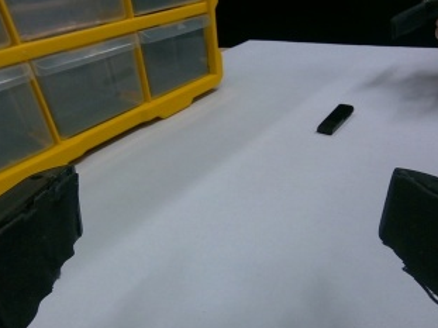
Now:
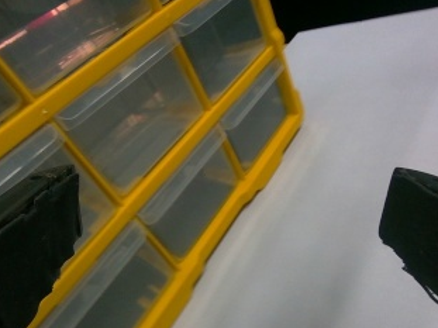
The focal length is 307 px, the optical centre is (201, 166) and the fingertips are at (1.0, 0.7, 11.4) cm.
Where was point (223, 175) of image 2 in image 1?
[133, 97]
